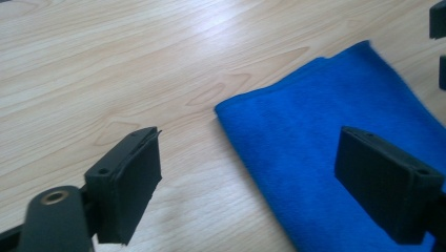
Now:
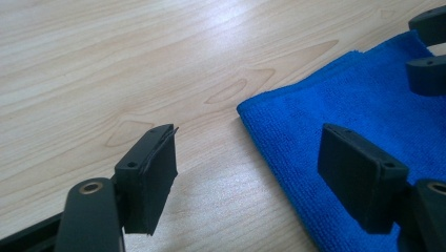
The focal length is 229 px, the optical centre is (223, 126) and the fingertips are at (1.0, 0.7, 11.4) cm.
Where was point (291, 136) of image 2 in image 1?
[261, 133]
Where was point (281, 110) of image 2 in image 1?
[253, 111]
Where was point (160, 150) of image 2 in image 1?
[137, 155]
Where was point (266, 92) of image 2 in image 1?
[240, 95]
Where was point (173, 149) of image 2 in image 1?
[155, 151]
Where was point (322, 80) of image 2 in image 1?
[291, 83]
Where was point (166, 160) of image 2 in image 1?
[146, 164]
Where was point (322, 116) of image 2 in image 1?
[290, 115]
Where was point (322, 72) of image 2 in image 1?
[292, 77]
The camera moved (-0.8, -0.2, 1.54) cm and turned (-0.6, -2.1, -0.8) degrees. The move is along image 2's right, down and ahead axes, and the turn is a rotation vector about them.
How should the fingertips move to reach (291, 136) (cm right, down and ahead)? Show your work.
In image 1: (261, 133)
Lens distortion: small
Corrected for the turn = (261, 133) rotated by (0.6, 2.1, 0.8) degrees = (270, 131)
Disparity in x = 270 − 291 = -21 px
Pixels from centre = 270 − 223 = 47 px
Depth = (focal length × move right − pixels from centre × move ahead) / disparity = (229 × (-0.8) − 47 × 1.54) / (-21) = (-183.2 − 72.38) / (-21) = -255.58 / (-21) = 12.2 cm
Right of the camera = (x − centre x) × depth / focal length = (291 − 223) × 12.2 / 229 = 3.6 cm
Down from the camera = (y − centre y) × depth / focal length = (136 − 126) × 12.2 / 229 = 0.5 cm
Offset = (right, down, depth) − fingertips = (3.6, 0.5, 12.2) − (1.0, 0.7, 11.4) = (2.6, -0.2, 0.8) cm
If I closed now, would that point be between the fingertips? maybe
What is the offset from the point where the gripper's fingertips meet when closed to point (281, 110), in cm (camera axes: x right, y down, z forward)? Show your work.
In image 1: (253, 111)
Lens distortion: small
Corrected for the turn = (253, 111) rotated by (0.6, 2.1, 0.8) degrees = (262, 109)
Disparity in x = 262 − 281 = -19 px
Pixels from centre = 262 − 223 = 39 px
Depth = (focal length × move right − pixels from centre × move ahead) / disparity = (229 × (-0.8) − 39 × 1.54) / (-19) = (-183.2 − 60.06) / (-19) = -243.26 / (-19) = 12.8 cm
Right of the camera = (x − centre x) × depth / focal length = (281 − 223) × 12.8 / 229 = 3.2 cm
Down from the camera = (y − centre y) × depth / focal length = (110 − 126) × 12.8 / 229 = -0.9 cm
Offset = (right, down, depth) − fingertips = (3.2, -0.9, 12.8) − (1.0, 0.7, 11.4) = (2.2, -1.6, 1.4) cm
If I closed now, would that point be between the fingertips? no
